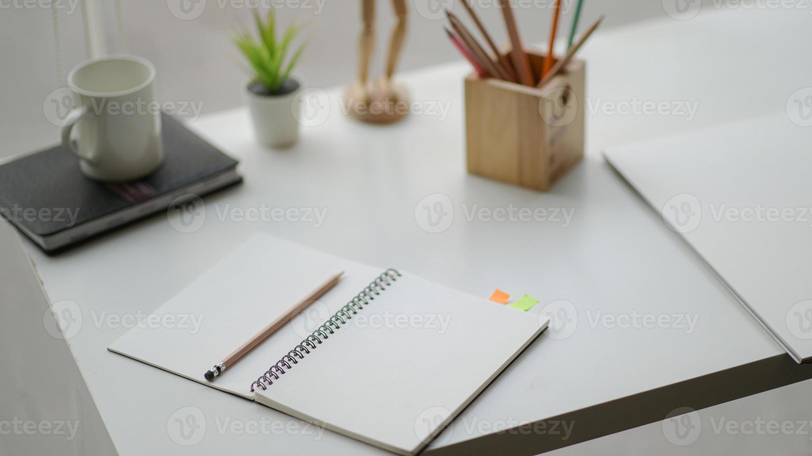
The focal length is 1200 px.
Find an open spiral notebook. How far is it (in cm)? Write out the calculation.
Location: (343, 357)
Opposite edges: (128, 331), (508, 364)
Span in pixels = √((508 - 128)² + (364 - 331)²) = 381 px
Actual span ≈ 30.6 cm
Distance from the camera = focal length · actual span / span in pixels = 1200 · 30.6 / 381 = 96.4 cm
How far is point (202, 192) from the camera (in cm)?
116.4
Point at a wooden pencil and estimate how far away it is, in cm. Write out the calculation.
Location: (271, 328)
Opposite edges: (206, 378), (343, 272)
Span in pixels = √((343 - 206)² + (378 - 272)²) = 173 px
Actual span ≈ 14.0 cm
Distance from the camera = focal length · actual span / span in pixels = 1200 · 14.0 / 173 = 97.1 cm
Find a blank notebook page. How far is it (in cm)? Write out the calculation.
Location: (404, 365)
Opposite edges: (265, 404), (546, 319)
Span in pixels = √((546 - 265)² + (404 - 319)²) = 294 px
Actual span ≈ 22.9 cm
Distance from the camera = focal length · actual span / span in pixels = 1200 · 22.9 / 294 = 93.5 cm
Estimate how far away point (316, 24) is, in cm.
156.6
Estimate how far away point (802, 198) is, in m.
1.075
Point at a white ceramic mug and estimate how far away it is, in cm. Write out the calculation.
Location: (115, 117)
Opposite edges: (112, 56), (119, 179)
Span in pixels = √((119 - 112)² + (179 - 56)²) = 123 px
Actual span ≈ 11.7 cm
Distance from the camera = focal length · actual span / span in pixels = 1200 · 11.7 / 123 = 114.1 cm
